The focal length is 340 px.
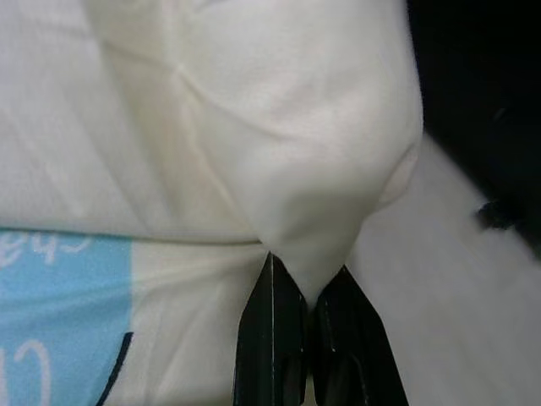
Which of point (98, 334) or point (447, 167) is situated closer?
point (98, 334)

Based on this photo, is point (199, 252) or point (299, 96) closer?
point (299, 96)

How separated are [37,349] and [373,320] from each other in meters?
0.086

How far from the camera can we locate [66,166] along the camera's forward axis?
0.090m

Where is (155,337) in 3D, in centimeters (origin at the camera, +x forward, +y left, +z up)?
(9.7, 3.1, -3.8)

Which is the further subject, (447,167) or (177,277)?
(447,167)

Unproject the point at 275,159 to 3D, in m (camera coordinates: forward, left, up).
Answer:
(0.072, -0.002, 0.009)

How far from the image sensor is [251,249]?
10.3 cm

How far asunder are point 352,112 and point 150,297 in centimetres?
7.3

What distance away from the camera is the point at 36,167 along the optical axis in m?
0.089

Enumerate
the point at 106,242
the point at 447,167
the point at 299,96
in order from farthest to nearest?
the point at 447,167 → the point at 106,242 → the point at 299,96

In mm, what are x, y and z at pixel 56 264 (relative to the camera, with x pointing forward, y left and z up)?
(96, 58, -17)

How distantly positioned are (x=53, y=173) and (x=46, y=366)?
5.0 cm

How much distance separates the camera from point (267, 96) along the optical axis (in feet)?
0.240

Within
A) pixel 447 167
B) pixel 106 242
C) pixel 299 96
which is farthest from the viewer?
pixel 447 167

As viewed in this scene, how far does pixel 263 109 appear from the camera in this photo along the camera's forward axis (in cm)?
7.3

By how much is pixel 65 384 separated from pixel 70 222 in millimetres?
42

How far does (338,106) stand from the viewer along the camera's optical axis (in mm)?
70

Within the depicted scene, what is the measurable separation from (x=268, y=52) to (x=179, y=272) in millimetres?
64

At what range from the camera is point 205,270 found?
4.01 inches

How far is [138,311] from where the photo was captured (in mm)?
97

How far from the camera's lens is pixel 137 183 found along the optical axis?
9.3 centimetres
